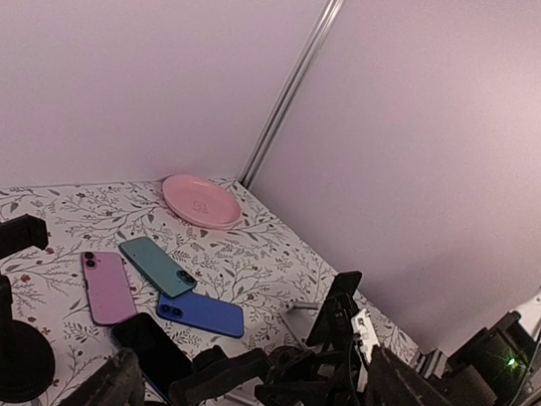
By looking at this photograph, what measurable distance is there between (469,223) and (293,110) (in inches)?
21.95

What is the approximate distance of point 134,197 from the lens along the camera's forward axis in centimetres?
70.5

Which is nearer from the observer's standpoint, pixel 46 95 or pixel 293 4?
pixel 46 95

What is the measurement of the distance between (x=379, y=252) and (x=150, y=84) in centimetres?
65.7

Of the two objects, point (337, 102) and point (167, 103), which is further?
point (337, 102)

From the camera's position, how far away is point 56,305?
395mm

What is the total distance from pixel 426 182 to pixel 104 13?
74.7 centimetres

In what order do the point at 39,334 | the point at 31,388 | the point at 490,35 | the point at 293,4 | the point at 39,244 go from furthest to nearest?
1. the point at 293,4
2. the point at 490,35
3. the point at 39,334
4. the point at 31,388
5. the point at 39,244

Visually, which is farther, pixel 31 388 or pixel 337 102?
pixel 337 102

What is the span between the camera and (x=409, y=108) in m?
0.741

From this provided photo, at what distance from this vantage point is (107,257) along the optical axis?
51.6 centimetres

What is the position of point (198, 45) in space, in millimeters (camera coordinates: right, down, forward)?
(-149, -331, 649)

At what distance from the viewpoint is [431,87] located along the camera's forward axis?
0.702 m

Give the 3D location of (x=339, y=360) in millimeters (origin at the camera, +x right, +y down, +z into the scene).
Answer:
(78, 175, 347)

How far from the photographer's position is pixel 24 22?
1.235 ft

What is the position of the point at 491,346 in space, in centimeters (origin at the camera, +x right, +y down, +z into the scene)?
(20.7, 13.4, 25.2)

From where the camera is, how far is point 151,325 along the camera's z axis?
44.2cm

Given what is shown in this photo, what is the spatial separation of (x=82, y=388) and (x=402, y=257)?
809 millimetres

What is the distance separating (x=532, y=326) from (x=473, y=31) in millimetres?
664

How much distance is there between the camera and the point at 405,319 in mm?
780

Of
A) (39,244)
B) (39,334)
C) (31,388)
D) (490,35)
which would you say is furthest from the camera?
(490,35)

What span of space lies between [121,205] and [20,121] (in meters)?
0.272

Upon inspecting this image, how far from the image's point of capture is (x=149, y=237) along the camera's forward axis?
0.620 metres
